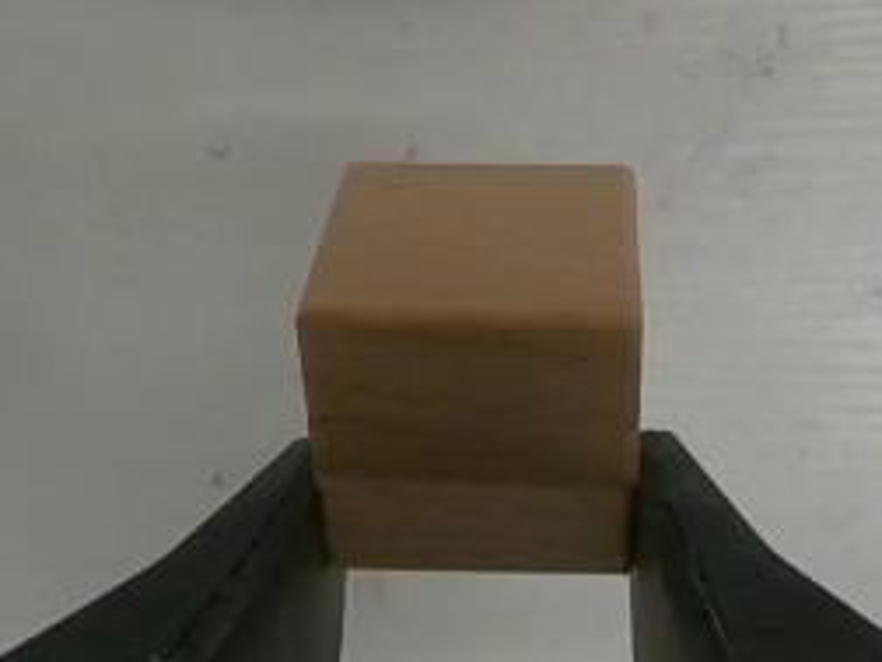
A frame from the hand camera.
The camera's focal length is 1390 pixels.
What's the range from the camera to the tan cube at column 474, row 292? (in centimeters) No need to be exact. About 13 cm from the camera.
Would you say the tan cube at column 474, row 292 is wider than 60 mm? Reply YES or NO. NO
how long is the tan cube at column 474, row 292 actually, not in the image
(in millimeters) It's about 45 mm long.
